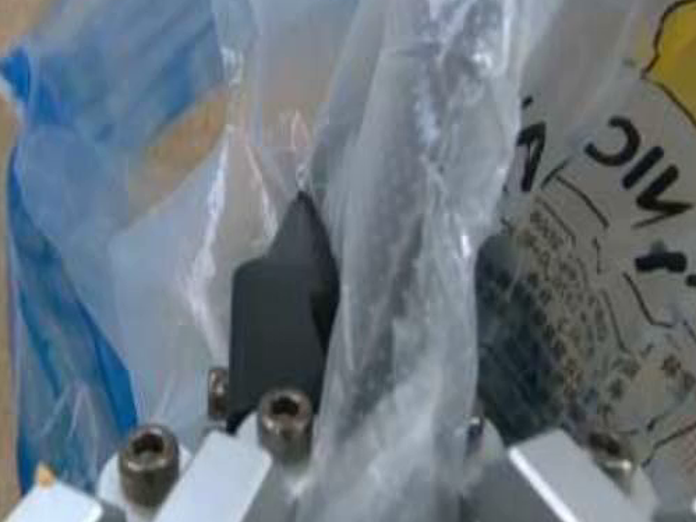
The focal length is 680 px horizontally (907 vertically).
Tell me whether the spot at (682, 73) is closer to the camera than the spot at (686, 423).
yes
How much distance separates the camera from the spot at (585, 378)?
25.9 cm
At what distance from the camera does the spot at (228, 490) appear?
8.4 cm
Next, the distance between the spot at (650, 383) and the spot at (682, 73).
8.7 cm
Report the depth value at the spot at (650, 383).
25.2 cm
